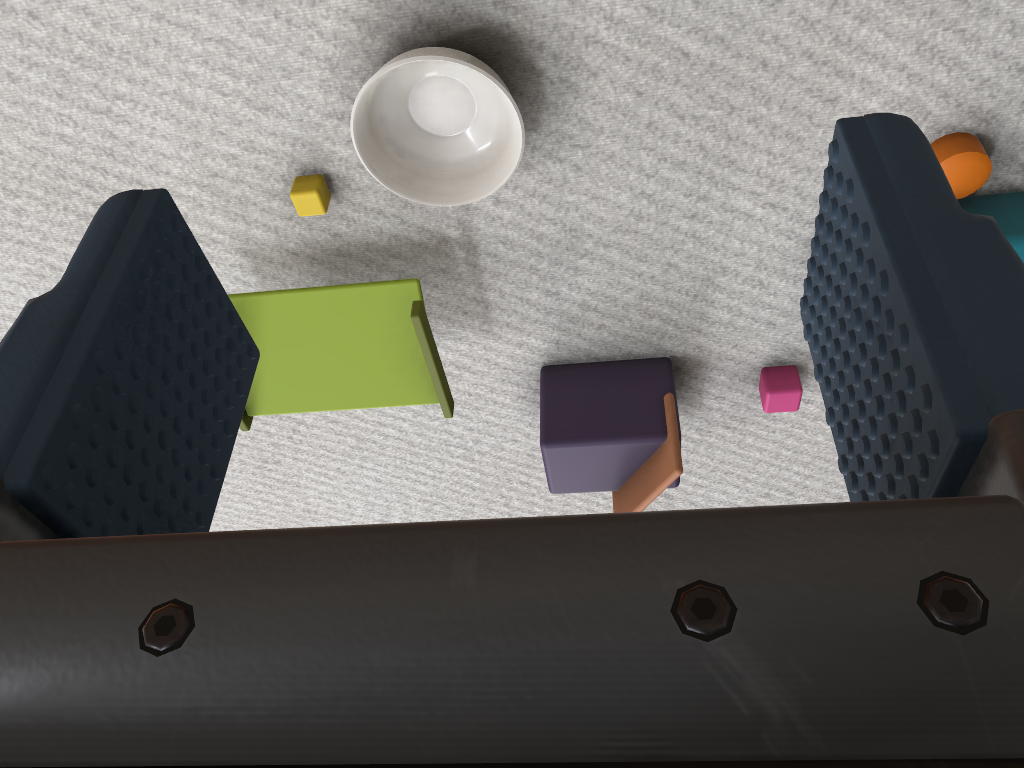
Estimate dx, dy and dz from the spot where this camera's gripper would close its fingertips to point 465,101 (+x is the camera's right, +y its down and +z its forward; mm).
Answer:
(-32, -181, 458)

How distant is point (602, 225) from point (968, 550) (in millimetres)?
637

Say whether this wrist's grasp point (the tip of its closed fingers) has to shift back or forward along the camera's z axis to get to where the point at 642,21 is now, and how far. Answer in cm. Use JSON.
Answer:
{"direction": "forward", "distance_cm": 41.6}

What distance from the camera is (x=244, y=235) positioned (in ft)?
2.295

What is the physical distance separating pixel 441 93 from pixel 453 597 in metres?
0.565

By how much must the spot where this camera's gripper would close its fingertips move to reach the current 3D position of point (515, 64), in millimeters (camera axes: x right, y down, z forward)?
(4, -202, 442)

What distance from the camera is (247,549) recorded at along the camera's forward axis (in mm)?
71

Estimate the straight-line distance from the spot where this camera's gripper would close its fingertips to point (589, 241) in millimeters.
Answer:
578

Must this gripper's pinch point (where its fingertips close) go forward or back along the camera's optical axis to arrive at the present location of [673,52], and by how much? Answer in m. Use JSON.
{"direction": "forward", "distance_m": 0.432}

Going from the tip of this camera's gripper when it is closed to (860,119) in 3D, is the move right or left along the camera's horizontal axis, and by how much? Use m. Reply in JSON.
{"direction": "right", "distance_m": 0.047}

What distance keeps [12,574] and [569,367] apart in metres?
0.746

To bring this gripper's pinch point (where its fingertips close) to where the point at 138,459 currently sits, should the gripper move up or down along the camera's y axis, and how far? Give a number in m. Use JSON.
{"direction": "down", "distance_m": 0.031}

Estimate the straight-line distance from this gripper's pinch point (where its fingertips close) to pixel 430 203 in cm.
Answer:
49.7

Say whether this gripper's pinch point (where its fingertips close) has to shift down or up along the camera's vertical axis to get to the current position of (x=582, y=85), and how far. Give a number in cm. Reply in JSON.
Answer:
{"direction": "up", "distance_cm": 19.1}

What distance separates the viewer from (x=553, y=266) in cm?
71.8

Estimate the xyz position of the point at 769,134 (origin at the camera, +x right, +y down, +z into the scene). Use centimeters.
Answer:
(19.1, -18.5, 61.0)

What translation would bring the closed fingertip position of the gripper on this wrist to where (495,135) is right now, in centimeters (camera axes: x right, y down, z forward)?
(-1.1, -16.0, 46.9)

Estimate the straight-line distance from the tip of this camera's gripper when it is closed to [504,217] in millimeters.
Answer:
560

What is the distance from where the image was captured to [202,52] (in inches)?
22.46

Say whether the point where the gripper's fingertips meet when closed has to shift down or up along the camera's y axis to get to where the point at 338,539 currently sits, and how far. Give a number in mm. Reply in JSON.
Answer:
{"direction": "down", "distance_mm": 34}
